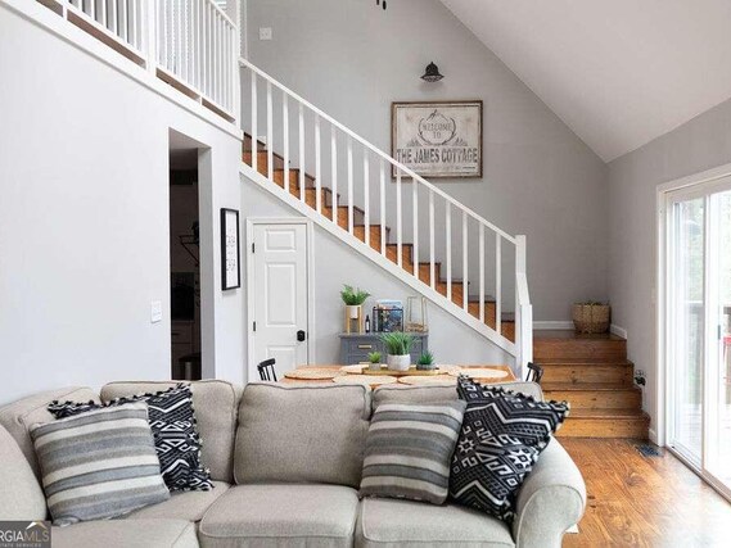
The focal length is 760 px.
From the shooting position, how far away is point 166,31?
4.95m

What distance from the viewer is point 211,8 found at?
5.92 metres

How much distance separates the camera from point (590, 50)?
5617 mm

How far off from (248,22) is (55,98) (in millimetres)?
5298

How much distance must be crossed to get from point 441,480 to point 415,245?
3.77 meters

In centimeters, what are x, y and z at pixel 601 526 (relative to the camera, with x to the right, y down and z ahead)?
(134, 144, 428)

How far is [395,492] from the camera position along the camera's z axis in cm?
310

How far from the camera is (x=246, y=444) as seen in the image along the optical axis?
3.41 m

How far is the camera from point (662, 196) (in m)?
6.01

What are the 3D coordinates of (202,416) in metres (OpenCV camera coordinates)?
(-0.74, 0.65, 3.47)

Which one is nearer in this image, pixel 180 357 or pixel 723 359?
pixel 723 359

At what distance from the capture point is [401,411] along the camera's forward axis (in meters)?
3.29

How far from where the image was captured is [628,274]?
7.07m

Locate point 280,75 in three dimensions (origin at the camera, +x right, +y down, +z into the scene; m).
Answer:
(-0.94, -2.21, 8.41)

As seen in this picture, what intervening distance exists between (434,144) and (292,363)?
2.95 metres

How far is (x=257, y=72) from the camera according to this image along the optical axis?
6.90m

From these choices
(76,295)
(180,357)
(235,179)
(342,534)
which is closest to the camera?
(342,534)

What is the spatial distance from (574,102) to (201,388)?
16.2 ft

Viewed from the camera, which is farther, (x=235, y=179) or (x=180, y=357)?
(x=180, y=357)

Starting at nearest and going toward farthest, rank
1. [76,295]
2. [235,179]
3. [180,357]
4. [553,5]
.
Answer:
1. [76,295]
2. [553,5]
3. [235,179]
4. [180,357]

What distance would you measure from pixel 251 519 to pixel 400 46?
6.44m

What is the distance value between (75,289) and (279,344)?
3370mm

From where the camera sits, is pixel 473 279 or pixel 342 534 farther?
pixel 473 279
